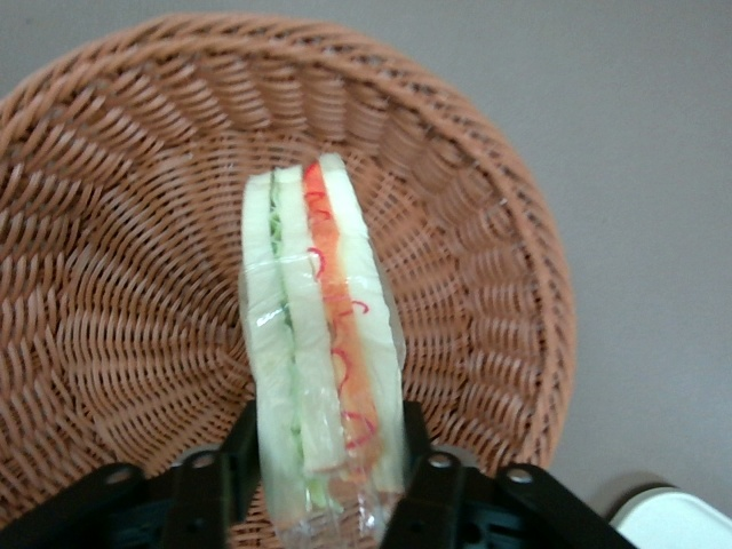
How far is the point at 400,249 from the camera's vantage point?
234 mm

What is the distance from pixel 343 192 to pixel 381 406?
0.07 m

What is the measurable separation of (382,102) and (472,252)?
8.7 cm

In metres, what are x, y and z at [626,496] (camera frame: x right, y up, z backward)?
(0.167, -0.141, -0.287)

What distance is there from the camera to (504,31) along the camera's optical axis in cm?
24.0

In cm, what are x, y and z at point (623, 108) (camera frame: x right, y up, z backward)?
(14.5, 9.8, -25.1)

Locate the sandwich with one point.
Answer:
(320, 356)

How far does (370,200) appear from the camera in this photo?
231 millimetres

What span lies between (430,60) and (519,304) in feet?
0.46

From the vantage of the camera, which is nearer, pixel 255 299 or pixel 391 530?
pixel 391 530

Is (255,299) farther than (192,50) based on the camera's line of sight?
No

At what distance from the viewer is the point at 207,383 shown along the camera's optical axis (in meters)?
0.24

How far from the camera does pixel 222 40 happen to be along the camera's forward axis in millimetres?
175

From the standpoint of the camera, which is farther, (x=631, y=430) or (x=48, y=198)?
(x=631, y=430)

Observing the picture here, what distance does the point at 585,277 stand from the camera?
0.26 metres

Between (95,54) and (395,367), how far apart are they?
0.17 m

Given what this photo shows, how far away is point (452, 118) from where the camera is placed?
0.611 feet

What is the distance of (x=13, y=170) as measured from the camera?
0.610ft
